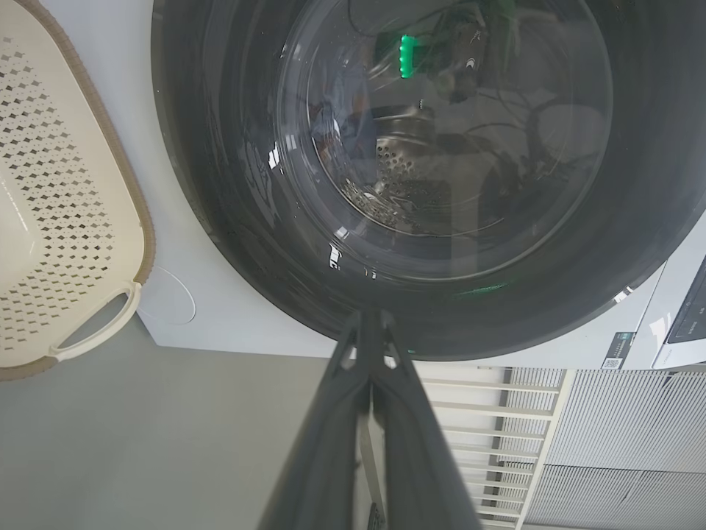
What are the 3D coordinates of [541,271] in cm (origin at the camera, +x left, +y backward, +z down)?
(-18.8, -34.4, 0.7)

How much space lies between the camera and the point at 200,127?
32.2 cm

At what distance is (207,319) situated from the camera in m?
0.520

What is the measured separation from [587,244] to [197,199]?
14.63 inches

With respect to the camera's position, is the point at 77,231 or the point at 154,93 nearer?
the point at 154,93

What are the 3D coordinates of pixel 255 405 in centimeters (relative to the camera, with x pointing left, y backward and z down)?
(24.0, -92.7, 35.0)

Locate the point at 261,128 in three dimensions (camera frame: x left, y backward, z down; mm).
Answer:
(82, -330, -124)

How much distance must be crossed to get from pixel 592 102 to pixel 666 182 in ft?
0.281

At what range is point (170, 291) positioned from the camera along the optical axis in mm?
502

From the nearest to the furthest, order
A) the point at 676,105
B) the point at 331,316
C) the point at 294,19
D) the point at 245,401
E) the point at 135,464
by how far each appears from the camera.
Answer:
the point at 676,105, the point at 294,19, the point at 331,316, the point at 135,464, the point at 245,401

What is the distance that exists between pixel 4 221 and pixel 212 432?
53.2 cm

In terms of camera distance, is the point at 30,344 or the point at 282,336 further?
the point at 282,336

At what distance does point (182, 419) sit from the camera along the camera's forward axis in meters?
0.667

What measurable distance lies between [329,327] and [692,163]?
359 mm

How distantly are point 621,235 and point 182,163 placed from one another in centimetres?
40.1

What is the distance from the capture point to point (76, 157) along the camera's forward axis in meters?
0.382

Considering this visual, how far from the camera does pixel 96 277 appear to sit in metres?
0.417

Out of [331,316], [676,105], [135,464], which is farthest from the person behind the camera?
[135,464]

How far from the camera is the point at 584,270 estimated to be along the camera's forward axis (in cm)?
32.1

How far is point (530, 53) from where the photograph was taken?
277mm

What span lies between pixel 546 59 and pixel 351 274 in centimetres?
27.1

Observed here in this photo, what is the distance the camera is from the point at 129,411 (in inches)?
21.90

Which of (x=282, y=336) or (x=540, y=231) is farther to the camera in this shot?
(x=282, y=336)
